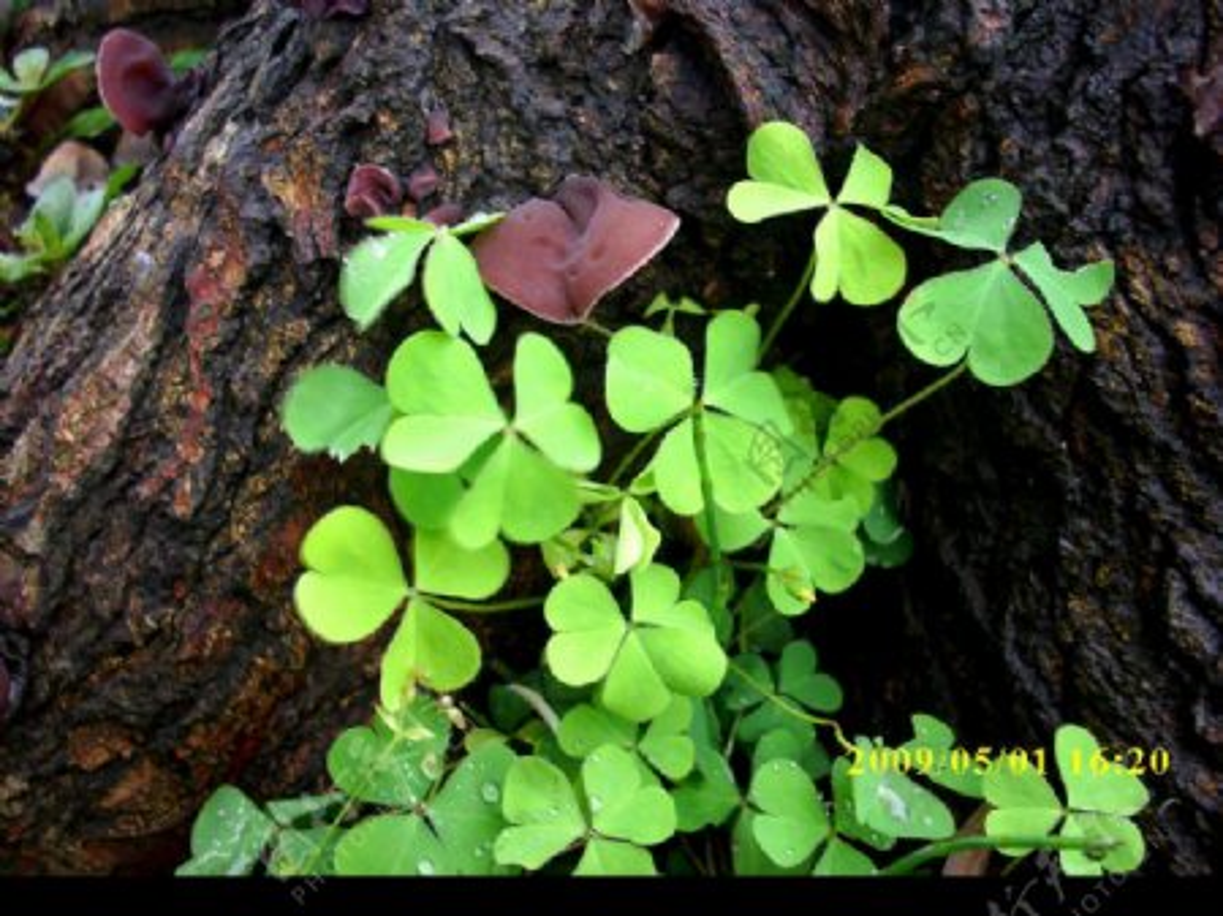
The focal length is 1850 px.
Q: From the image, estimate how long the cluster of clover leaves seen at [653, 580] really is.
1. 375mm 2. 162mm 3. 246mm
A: 2
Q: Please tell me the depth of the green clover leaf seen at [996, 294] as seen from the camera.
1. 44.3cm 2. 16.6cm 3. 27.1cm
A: 3
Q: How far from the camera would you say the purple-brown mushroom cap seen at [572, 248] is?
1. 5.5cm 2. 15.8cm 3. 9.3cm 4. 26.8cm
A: 4
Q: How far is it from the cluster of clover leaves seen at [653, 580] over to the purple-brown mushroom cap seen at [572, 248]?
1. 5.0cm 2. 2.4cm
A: 1
